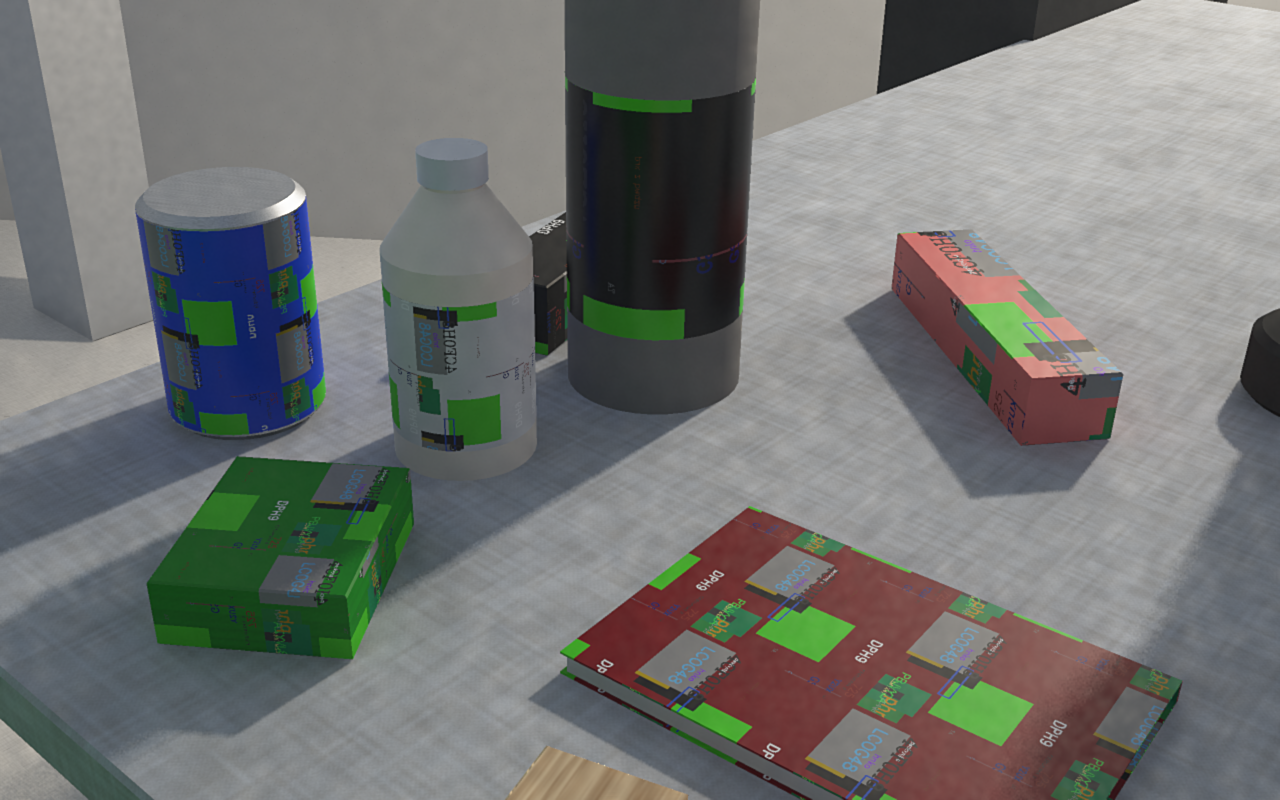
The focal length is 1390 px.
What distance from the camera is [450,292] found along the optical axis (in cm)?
57.3

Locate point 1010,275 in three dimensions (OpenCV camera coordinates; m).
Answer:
(0.198, -0.067, 0.740)

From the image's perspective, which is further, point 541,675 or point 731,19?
point 731,19

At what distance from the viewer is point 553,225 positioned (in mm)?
783

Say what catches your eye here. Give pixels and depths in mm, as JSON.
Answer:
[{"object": "can", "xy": [233, 300], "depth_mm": 608}, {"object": "bottle", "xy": [459, 321], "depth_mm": 579}]

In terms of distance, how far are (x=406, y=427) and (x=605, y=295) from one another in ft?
0.370

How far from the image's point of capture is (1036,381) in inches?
24.99

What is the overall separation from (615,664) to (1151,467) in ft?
0.953

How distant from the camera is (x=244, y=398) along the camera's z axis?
630 mm

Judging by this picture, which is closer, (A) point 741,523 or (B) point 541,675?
(B) point 541,675

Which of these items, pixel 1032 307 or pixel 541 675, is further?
pixel 1032 307

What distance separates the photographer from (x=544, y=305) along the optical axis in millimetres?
713

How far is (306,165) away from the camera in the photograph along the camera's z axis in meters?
2.916

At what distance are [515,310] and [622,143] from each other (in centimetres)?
9.0

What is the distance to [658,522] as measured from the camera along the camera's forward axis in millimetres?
589

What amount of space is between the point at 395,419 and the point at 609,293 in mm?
115

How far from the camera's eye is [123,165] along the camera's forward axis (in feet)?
8.040

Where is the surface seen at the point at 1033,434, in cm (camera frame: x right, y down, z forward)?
(18.4, 1.6, 64.8)
